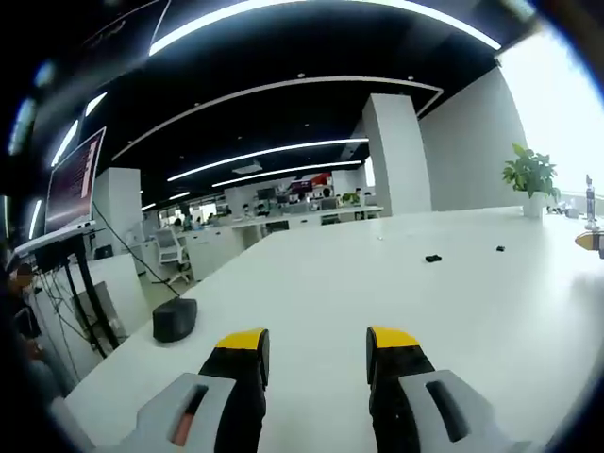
1. What's the z-distance of pixel (273, 281) from the camera? No need to be exact.
around 0.4 meters
2. how far between pixel (303, 304) and pixel (213, 104)
No need to be exact.
around 3.5 meters
3. From the camera, how far is pixel (213, 104)? No need to be exact.
around 2.4 meters
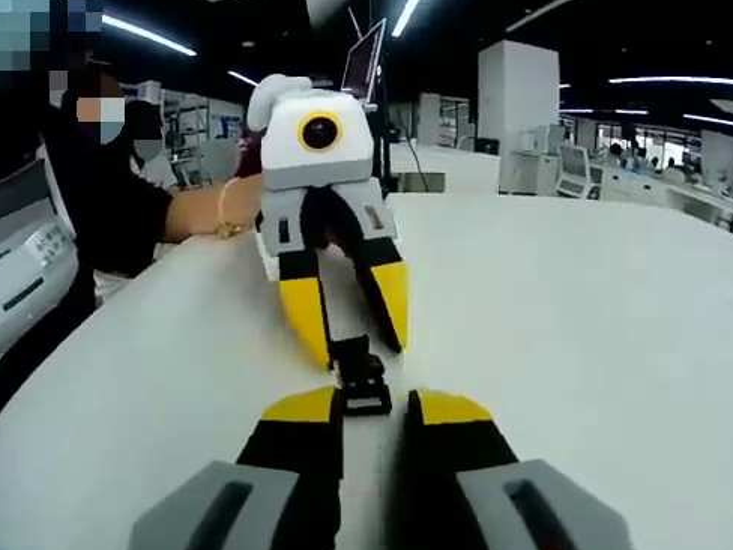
4. What's the z-distance of pixel (367, 211) from the camera? No need to be exact.
around 0.2 meters
5. how far between pixel (138, 417) and pixel (317, 0)
No need to be exact.
around 1.3 meters
6. From the camera, how far is pixel (212, 314)? No need to be exact.
around 0.2 meters
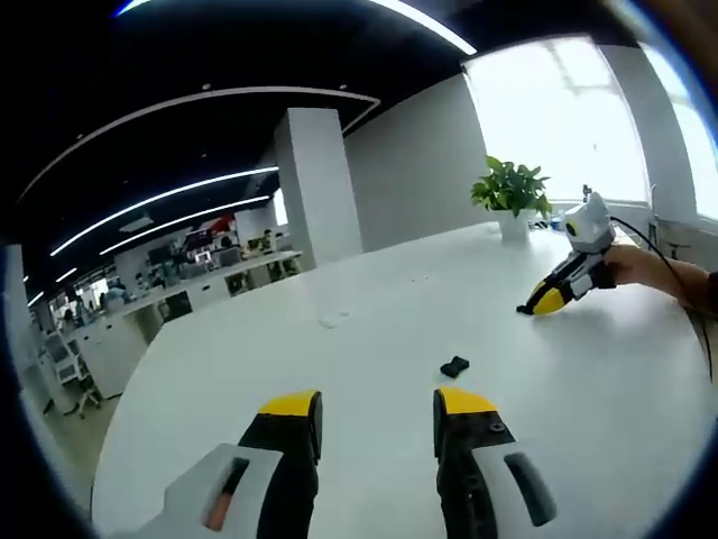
7. What's the z-distance of pixel (488, 126) from the camera? No need to be exact.
around 1.8 meters
8. how far between pixel (517, 156) and pixel (309, 147)
No need to be exact.
around 2.3 meters
9. From the camera, how far is pixel (358, 246)? No need to be exact.
around 3.1 meters
